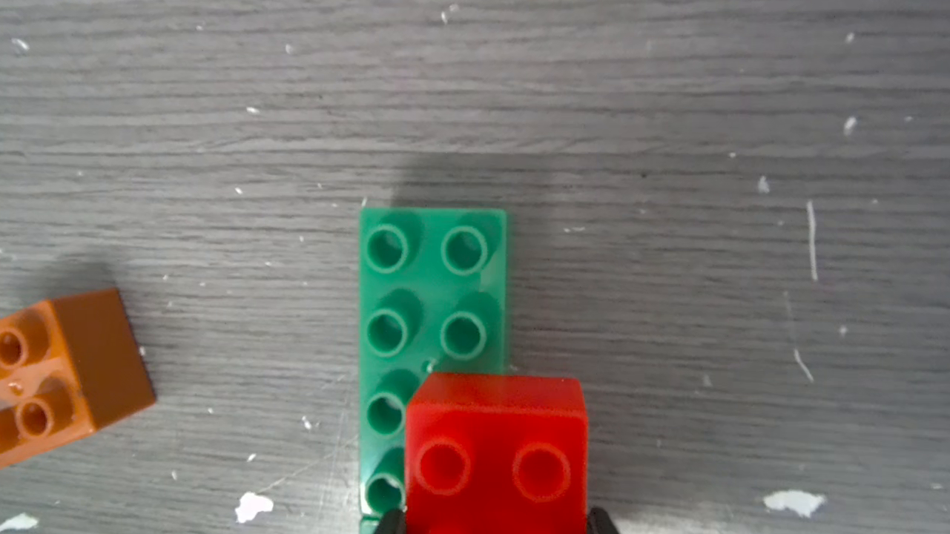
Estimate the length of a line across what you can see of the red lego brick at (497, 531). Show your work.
Physical size ≈ 3.0 cm
Edges: (407, 531), (584, 532)
Size in the image = √((584 − 407)² + (532 − 531)²) = 177 px
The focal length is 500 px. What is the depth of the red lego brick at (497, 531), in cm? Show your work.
Depth = focal length × physical size / size in the image = 500 × 3.0 / 177 = 8.5 cm
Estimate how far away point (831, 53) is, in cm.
10.8
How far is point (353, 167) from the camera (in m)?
0.124
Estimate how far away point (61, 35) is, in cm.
13.3
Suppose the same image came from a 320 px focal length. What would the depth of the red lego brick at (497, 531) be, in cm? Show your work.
Depth = focal length × physical size / size in the image = 320 × 3.0 / 177 = 5.4 cm
